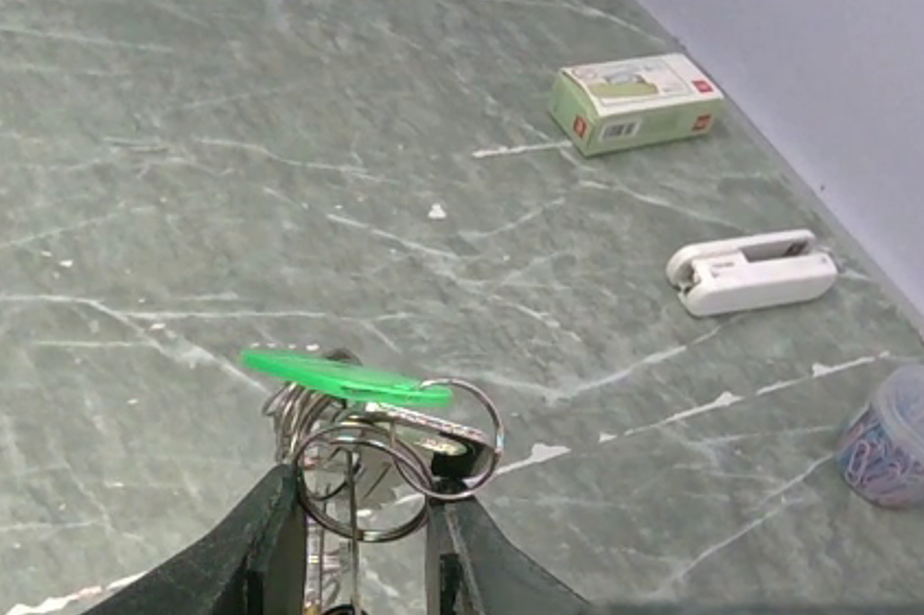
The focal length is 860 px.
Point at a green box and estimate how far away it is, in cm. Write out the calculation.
Position in the image: (614, 106)
Edge pixels: (553, 115), (720, 91)
Size in pixels = √((720 - 553)² + (115 - 91)²) = 169 px
Physical size ≈ 11.9 cm
Depth = focal length · physical size / size in pixels = 860 · 11.9 / 169 = 60.6 cm
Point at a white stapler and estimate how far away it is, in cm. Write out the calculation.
Position in the image: (765, 270)
Edge pixels: (675, 284), (830, 259)
Size in pixels = √((830 - 675)² + (284 - 259)²) = 157 px
Physical size ≈ 10.0 cm
Depth = focal length · physical size / size in pixels = 860 · 10.0 / 157 = 54.8 cm
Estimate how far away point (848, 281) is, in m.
0.57
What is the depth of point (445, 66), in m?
0.63
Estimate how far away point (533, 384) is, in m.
0.47
